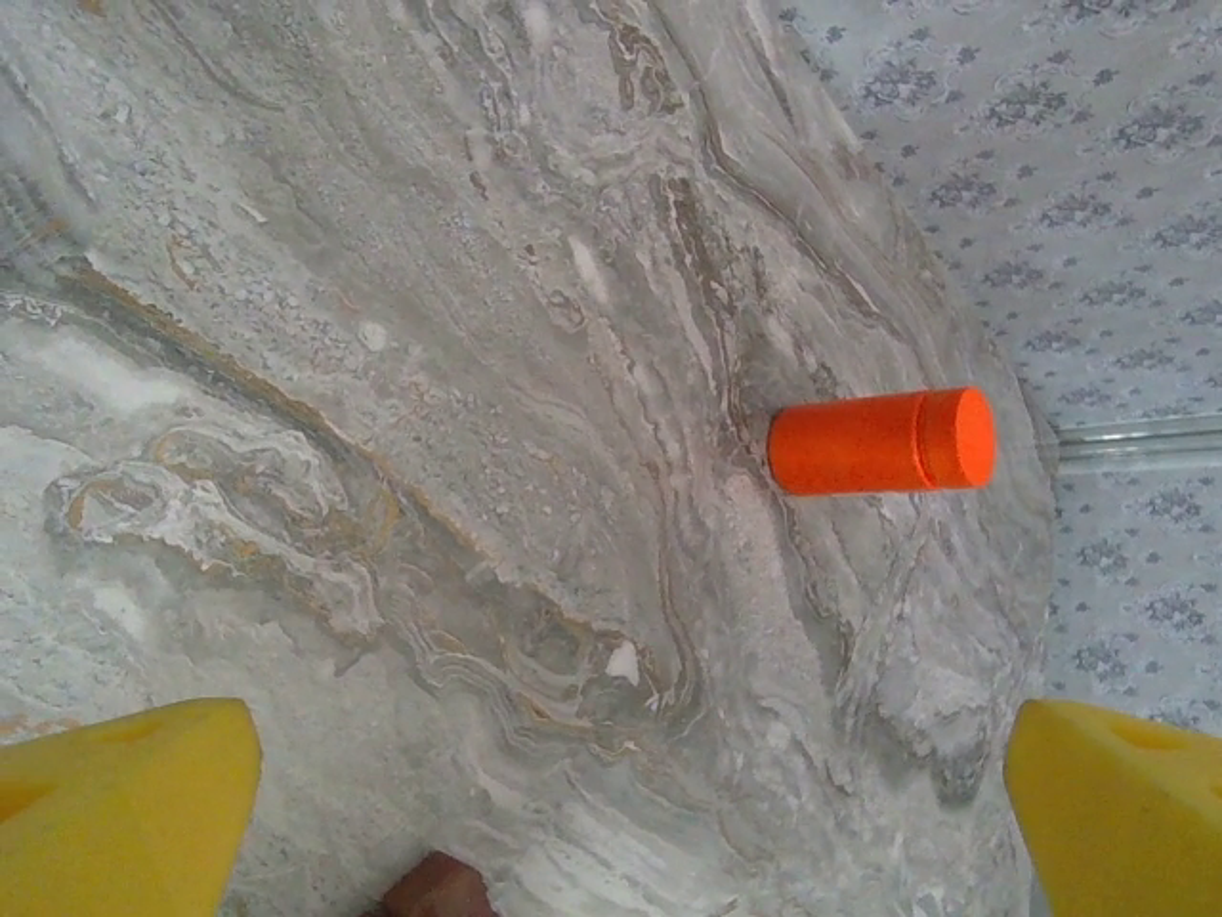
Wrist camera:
Not the length, the width: how wide is the orange cylindrical plastic bottle at [913, 440] in inches?
1.9 inches.
how long is the orange cylindrical plastic bottle at [913, 440] actually, not in the image
Report lengths in inches.
4.6 inches.
Tell me the distance from the camera to the orange cylindrical plastic bottle at [913, 440]. Report lengths in inches.
14.5 inches.
